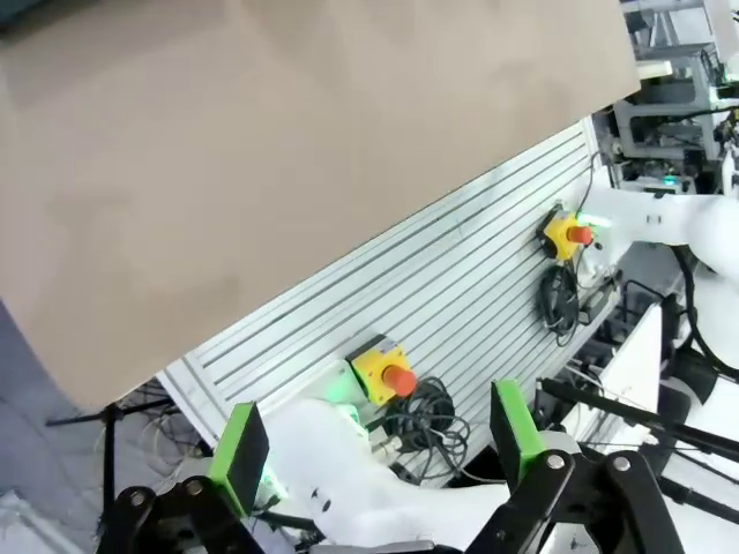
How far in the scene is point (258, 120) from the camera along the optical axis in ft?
1.211

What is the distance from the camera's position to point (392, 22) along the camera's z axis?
420mm

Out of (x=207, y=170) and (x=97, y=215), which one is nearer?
(x=97, y=215)

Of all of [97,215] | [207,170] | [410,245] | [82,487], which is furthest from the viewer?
[82,487]

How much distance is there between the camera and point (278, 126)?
15.04 inches

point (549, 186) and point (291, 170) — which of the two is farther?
point (549, 186)

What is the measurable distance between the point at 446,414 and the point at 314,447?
32.7 centimetres

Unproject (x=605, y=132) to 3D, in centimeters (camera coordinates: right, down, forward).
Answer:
(149.2, -98.5, 228.4)

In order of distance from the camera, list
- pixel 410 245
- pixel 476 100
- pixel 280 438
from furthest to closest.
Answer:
pixel 410 245 > pixel 280 438 > pixel 476 100

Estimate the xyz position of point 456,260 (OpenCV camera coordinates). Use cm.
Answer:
(14.7, -4.4, 73.0)

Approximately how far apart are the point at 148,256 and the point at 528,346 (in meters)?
0.803

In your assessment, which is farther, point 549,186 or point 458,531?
point 549,186

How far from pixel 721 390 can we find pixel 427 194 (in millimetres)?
2912

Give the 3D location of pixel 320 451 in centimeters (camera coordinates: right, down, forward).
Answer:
(-6.7, 21.0, 49.8)

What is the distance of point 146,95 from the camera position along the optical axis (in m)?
0.308

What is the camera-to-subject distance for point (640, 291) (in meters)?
2.552

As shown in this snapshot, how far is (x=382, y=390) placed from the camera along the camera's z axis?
611mm

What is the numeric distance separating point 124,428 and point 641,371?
5.530 feet

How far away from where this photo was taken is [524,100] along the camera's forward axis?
0.559 m

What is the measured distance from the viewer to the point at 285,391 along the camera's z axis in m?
0.598

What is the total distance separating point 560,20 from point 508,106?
0.255 m

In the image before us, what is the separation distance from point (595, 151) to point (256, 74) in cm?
88.8

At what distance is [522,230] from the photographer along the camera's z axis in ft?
2.661
